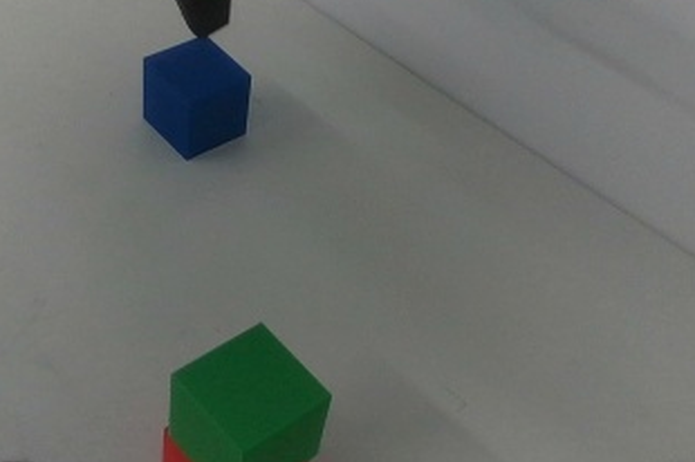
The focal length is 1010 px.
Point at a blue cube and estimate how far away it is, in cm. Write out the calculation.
Location: (196, 79)
Opposite edges: (145, 118), (248, 72)
Apparent size = √((248 - 145)² + (118 - 72)²) = 113 px
Actual size ≈ 7.7 cm
Distance from the camera = focal length × actual size / apparent size = 1010 × 7.7 / 113 = 68.8 cm
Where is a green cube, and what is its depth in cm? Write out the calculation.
Location: (249, 400)
Opposite edges: (187, 455), (305, 370)
Apparent size = √((305 - 187)² + (455 - 370)²) = 145 px
Actual size ≈ 6.7 cm
Distance from the camera = focal length × actual size / apparent size = 1010 × 6.7 / 145 = 46.7 cm
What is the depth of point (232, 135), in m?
0.676
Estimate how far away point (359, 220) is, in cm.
64.7
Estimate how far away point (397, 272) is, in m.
0.623
